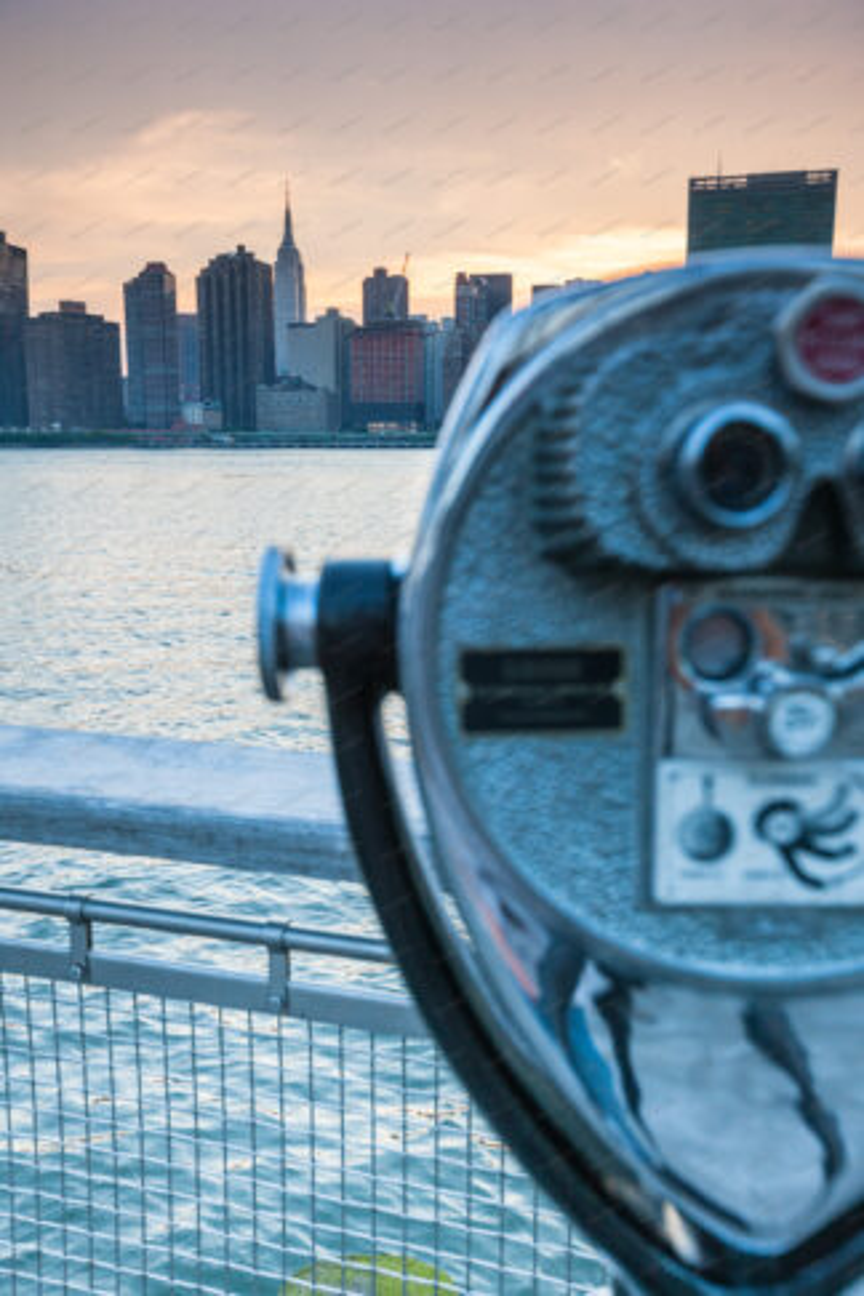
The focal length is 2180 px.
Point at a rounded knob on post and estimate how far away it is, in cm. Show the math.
Location: (284, 622)
Edge pixels: (281, 700), (284, 550)
Size in the image = √((284 - 281)² + (700 - 550)²) = 150 px
Actual size ≈ 6.3 cm
Depth = focal length × actual size / size in the image = 2180 × 6.3 / 150 = 91.6 cm
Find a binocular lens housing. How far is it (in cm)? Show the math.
Location: (737, 465)
Edge pixels: (710, 521), (766, 409)
Size in the image = √((766 - 710)² + (521 - 409)²) = 125 px
Actual size ≈ 4.9 cm
Depth = focal length × actual size / size in the image = 2180 × 4.9 / 125 = 85.5 cm
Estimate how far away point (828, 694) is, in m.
0.872
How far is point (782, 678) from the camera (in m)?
0.872
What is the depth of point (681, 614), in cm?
87.5
